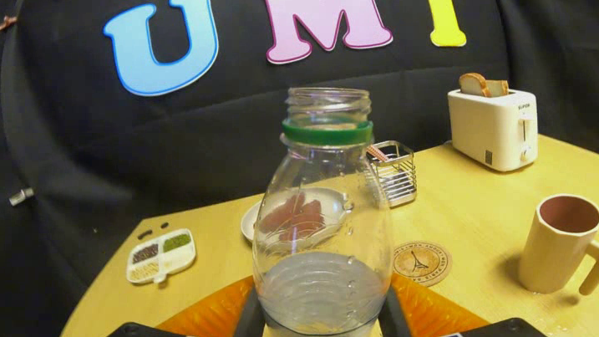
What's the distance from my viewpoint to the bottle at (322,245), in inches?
Its depth is about 3.5 in.
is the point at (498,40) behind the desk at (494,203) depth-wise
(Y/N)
Y
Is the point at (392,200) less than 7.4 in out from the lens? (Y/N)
N
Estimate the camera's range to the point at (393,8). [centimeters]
Approximately 61.6 cm.
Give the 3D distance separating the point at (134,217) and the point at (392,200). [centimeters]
My estimate is 68.4 cm.
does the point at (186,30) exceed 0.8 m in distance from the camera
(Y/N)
N
